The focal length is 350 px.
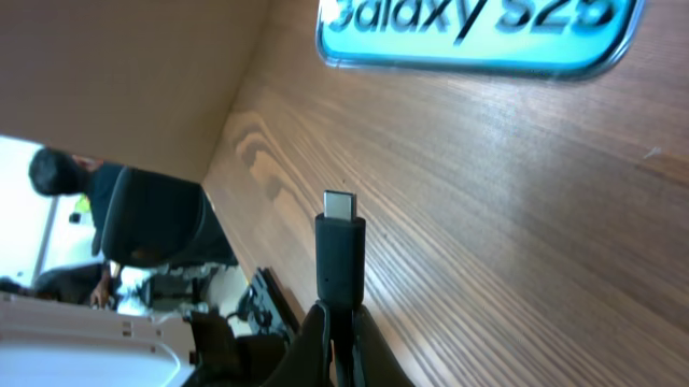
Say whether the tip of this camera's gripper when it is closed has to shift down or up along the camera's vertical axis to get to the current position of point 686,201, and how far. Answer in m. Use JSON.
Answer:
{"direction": "up", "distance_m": 0.029}

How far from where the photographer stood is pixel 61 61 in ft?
1.932

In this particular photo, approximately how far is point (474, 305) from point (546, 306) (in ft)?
0.191

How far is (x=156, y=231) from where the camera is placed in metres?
1.260

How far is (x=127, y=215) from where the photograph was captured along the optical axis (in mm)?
1188

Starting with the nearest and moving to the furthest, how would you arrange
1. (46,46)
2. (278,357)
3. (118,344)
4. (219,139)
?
(118,344) → (278,357) → (46,46) → (219,139)

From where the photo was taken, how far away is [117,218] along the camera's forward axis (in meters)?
1.178

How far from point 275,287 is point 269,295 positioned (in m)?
0.027

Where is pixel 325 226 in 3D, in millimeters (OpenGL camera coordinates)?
(-4, -9, -90)

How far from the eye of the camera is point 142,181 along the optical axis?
3.847 feet

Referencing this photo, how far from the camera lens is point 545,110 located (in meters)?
0.285

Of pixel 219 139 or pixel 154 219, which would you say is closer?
pixel 219 139

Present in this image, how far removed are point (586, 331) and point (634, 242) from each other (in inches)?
2.70

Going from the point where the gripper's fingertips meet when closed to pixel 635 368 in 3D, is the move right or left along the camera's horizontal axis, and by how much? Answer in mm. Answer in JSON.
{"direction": "right", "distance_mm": 185}

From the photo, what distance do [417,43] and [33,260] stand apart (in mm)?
2897

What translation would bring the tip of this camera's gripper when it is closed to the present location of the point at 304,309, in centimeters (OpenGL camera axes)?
(-5.0, -12.3, -37.9)

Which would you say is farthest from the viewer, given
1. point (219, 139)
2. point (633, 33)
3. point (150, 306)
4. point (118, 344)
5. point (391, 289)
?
point (150, 306)

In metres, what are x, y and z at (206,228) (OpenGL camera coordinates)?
(-0.504, -0.134, -1.301)

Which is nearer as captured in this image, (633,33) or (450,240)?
(633,33)

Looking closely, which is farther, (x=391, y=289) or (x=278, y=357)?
(x=278, y=357)

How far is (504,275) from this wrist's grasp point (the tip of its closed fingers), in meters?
0.236

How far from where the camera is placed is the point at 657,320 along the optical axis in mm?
214

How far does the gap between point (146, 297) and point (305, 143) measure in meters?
1.998

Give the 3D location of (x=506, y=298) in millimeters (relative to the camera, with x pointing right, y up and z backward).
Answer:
(134, -86, -282)

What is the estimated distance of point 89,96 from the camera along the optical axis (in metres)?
0.635

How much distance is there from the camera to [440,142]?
0.357 m

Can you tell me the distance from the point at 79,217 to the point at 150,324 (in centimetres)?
189.0
